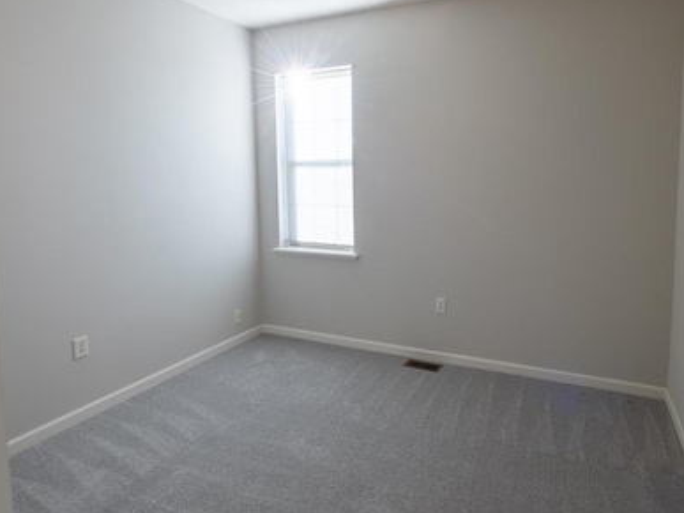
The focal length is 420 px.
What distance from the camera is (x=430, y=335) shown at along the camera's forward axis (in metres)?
3.15

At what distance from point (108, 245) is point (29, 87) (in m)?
0.92

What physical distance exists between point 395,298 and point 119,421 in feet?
5.95

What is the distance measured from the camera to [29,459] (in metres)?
2.47

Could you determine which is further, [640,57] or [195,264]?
[195,264]

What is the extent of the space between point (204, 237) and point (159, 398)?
1107 mm

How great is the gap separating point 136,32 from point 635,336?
362 cm

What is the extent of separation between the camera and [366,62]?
9.99 feet

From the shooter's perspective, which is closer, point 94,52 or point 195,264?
point 94,52

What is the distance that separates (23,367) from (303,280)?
1760mm

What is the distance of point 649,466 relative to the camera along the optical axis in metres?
1.86

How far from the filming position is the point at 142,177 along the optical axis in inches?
115

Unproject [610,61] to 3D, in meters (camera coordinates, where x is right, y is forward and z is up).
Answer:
(1.61, 2.16, 1.16)

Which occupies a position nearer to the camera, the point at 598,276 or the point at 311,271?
the point at 598,276

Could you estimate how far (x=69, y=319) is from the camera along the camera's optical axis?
2.69 meters

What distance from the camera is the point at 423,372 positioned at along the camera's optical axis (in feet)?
9.86

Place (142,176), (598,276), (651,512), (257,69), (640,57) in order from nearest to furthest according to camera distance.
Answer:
(651,512)
(640,57)
(598,276)
(142,176)
(257,69)

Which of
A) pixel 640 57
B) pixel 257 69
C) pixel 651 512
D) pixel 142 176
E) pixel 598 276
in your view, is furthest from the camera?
pixel 257 69

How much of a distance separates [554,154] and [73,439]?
10.3 feet

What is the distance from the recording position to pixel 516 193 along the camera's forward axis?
8.61 feet

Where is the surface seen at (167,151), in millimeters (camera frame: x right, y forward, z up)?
(-1135, 3049, 734)

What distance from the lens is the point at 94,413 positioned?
9.32ft

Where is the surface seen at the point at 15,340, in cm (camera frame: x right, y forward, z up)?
(-156, 247, -39)
